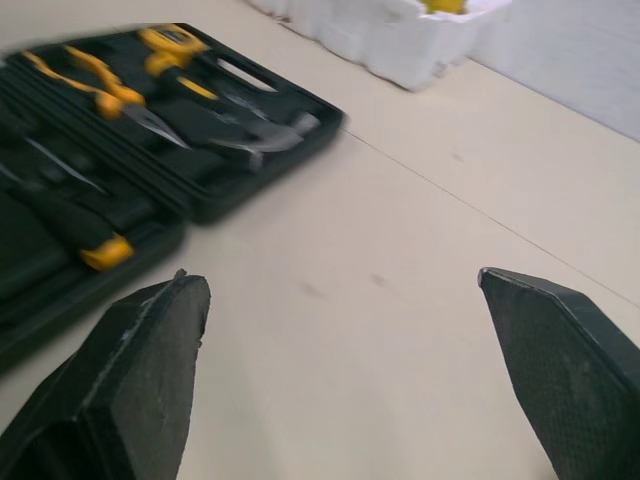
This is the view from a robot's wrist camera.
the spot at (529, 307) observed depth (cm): 7.8
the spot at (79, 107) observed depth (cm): 28.4
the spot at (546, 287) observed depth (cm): 7.5
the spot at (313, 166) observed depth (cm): 34.2
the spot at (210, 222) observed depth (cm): 26.8
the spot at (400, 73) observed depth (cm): 48.8
